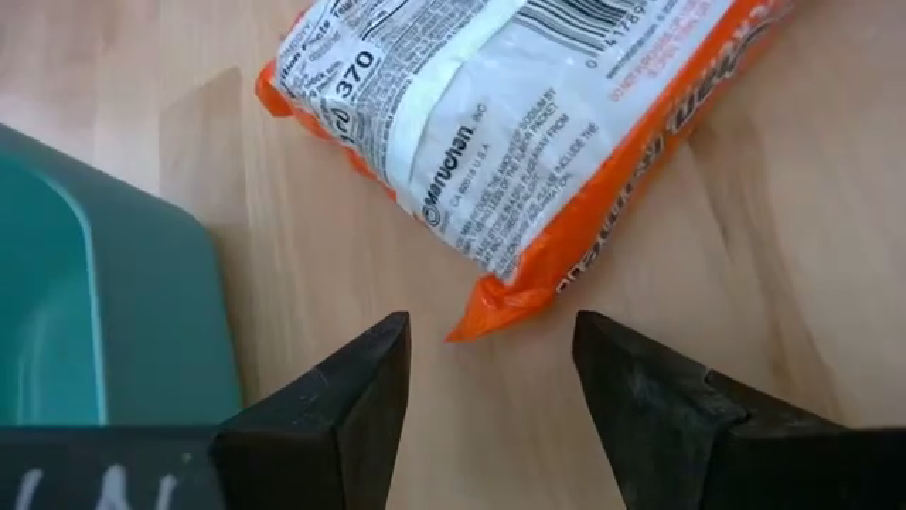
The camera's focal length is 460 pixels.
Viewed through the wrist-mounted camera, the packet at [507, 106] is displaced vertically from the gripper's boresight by 5.3 cm up.
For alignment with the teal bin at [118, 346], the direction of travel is left.
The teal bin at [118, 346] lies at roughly 10.4 cm from the camera.
